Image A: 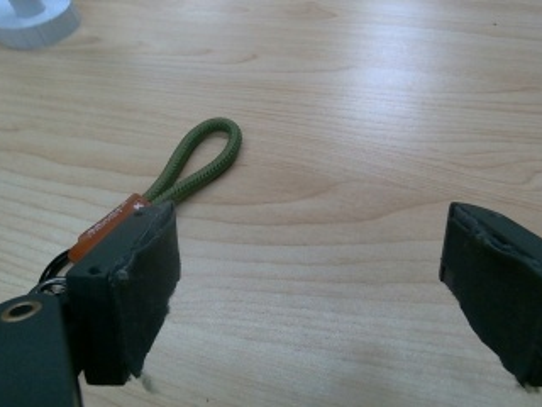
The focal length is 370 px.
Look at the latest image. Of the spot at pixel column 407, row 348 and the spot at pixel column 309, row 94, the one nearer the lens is the spot at pixel column 407, row 348.
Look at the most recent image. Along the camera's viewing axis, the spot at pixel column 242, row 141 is 0.204 m out.
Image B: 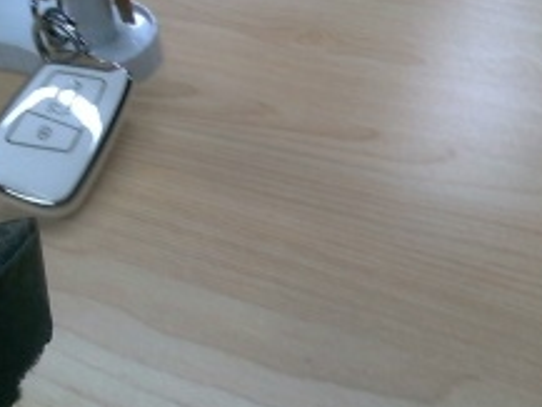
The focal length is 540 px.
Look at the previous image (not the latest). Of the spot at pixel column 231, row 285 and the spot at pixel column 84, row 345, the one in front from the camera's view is the spot at pixel column 84, row 345.
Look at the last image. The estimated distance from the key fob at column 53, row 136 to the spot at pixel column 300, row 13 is 0.154 m.
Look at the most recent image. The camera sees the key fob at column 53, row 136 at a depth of 0.197 m.
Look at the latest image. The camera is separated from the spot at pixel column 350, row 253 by 0.195 m.
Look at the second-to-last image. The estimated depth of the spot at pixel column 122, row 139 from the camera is 0.209 m.
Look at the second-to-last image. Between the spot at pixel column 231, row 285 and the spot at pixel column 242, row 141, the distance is 0.084 m.
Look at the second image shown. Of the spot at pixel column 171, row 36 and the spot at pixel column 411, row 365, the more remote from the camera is the spot at pixel column 171, row 36.
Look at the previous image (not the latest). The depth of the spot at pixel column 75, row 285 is 0.065 m.
